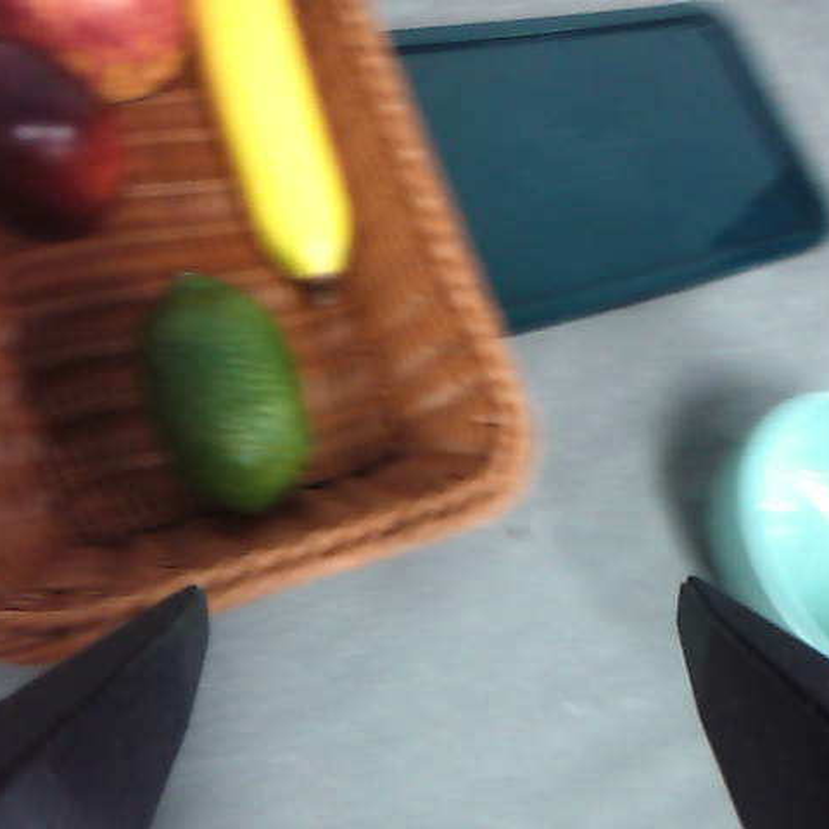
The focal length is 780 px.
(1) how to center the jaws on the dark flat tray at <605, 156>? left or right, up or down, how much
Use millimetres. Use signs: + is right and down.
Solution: +81, -54
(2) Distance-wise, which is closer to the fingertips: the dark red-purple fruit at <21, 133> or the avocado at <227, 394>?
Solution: avocado
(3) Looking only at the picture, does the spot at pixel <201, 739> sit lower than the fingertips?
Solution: yes
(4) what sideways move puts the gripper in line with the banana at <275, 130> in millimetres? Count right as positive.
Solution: -67
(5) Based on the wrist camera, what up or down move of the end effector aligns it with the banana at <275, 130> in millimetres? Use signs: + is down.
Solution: -68
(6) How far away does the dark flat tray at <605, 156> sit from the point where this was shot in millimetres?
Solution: 405
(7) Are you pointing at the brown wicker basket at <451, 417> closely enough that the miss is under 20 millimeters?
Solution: no
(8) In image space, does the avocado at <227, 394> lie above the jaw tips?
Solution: yes
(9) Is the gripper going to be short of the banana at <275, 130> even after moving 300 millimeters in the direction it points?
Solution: no
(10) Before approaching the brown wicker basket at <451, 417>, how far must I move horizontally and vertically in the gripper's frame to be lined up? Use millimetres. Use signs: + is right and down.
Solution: +1, +36
